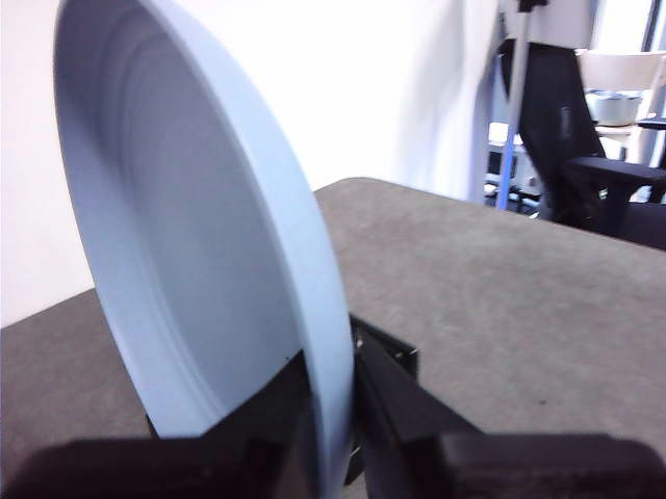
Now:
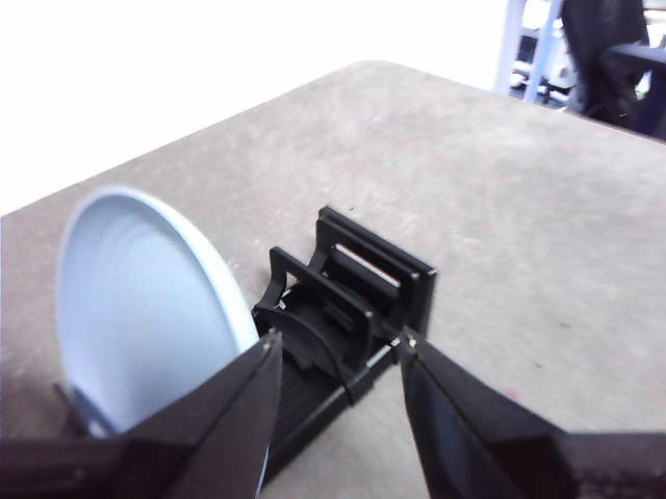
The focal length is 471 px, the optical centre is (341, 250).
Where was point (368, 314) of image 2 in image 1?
hidden
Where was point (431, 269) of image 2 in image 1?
[412, 350]
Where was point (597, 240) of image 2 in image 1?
[565, 325]
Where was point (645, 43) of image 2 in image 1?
[602, 155]
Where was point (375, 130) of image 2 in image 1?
[361, 235]
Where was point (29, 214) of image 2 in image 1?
[46, 318]
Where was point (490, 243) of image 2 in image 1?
[469, 330]
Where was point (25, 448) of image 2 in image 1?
on the gripper
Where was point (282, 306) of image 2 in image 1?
hidden
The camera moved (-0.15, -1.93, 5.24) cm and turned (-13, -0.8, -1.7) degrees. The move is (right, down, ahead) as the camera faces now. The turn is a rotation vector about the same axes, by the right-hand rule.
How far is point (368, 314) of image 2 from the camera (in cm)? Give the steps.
Same point in image 1: hidden, so can't triangulate
Depth by eye ≈ 31.2 cm
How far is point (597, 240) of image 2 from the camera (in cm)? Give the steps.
Same point in image 1: (565, 325)
Lens distortion: small
Corrected for the turn = (565, 325) rotated by (13, 0.8, 1.7) degrees = (570, 224)
Shift in x = 570 - 597 = -27 px
Pixels from centre = 570 - 341 = 229 px
Depth = (focal length · move right - pixels from centre · move ahead) / shift = (471 · (-0.15) - 229 · 5.24) / (-27) = (-70.65 - 1199.96) / (-27) = -1270.61 / (-27) = 47.1 cm
